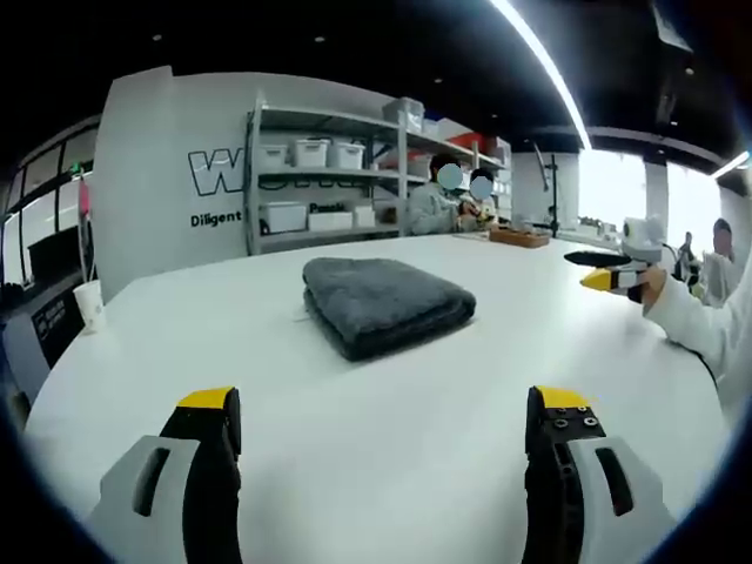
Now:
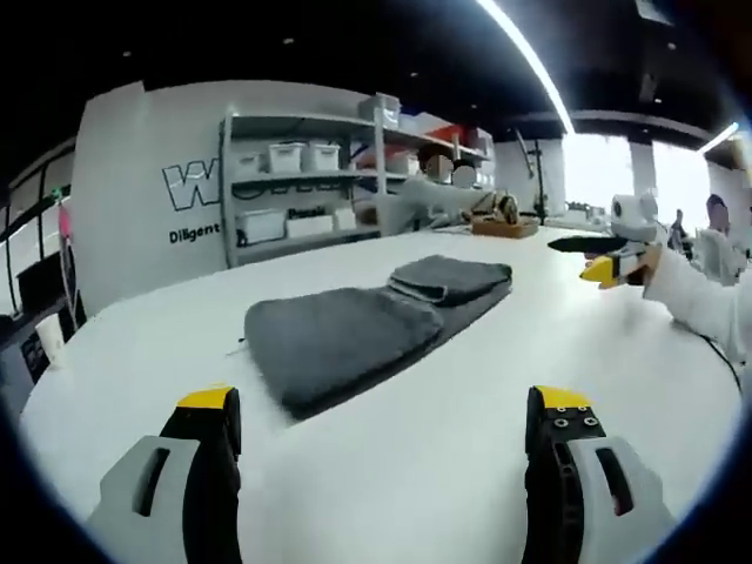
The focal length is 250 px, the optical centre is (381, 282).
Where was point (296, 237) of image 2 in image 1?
[317, 231]
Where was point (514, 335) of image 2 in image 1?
[524, 319]
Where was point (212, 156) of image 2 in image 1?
[238, 146]
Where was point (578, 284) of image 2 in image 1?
[581, 293]
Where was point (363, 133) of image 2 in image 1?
[387, 134]
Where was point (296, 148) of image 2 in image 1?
[323, 145]
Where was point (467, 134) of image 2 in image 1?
[486, 142]
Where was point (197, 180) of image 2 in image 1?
[222, 167]
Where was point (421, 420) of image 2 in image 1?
[465, 362]
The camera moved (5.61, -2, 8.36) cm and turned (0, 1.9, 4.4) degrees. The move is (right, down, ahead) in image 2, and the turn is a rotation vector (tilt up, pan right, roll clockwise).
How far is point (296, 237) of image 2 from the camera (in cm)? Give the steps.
In image 1: (317, 231)
Lens distortion: small
With the camera's turn undone = (317, 231) rotated by (0, -1.9, -4.4) degrees = (304, 236)
Shift in x = 304 - 296 = 8 px, too small to triangulate
Depth ≈ 208.4 cm
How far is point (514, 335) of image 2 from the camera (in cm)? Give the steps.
In image 1: (524, 319)
Lens distortion: too large to triangulate
Depth ≈ 24.4 cm
